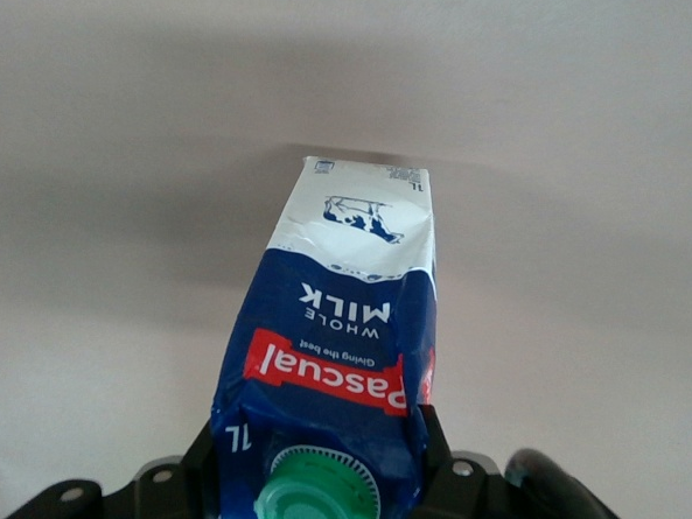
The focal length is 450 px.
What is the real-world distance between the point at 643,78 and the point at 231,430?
0.32m

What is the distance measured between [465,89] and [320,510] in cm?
26.8

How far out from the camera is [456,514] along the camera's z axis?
89mm

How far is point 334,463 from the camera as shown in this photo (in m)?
0.12

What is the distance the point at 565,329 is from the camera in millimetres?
385

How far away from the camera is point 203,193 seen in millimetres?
349

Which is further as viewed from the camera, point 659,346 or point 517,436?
point 517,436

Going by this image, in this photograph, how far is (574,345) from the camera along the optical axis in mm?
393

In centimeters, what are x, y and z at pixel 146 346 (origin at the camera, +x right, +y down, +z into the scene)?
(-18.9, 8.3, 43.0)

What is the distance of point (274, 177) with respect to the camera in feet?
1.11

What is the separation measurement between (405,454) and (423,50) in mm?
252

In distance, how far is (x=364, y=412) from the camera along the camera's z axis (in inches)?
5.29

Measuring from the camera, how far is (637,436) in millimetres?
442

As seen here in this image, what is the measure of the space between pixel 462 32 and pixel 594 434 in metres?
0.40

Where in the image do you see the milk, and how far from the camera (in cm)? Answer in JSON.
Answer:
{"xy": [349, 316], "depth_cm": 16.5}

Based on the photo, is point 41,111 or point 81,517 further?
point 41,111

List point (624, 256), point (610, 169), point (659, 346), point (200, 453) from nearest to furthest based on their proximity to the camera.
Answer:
point (200, 453) → point (610, 169) → point (624, 256) → point (659, 346)

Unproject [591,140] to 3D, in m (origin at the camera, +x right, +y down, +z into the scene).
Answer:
(0.170, -0.082, 0.308)
